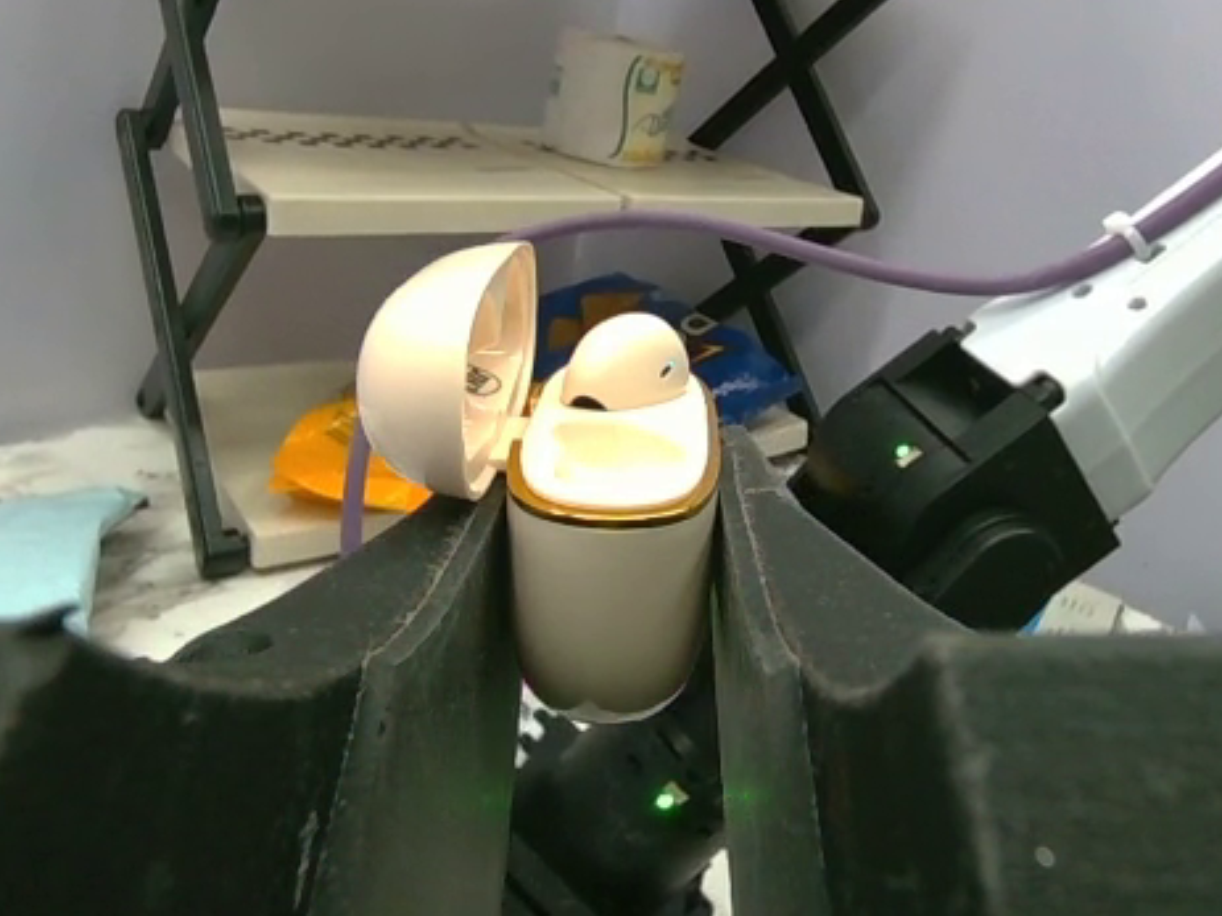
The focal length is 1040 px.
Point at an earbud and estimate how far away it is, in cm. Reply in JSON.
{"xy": [626, 362], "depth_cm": 12.7}
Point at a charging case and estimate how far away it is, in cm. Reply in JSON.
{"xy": [611, 487], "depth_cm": 10.5}
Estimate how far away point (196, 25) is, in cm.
57.9
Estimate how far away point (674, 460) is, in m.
0.11
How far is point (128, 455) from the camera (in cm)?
71.5
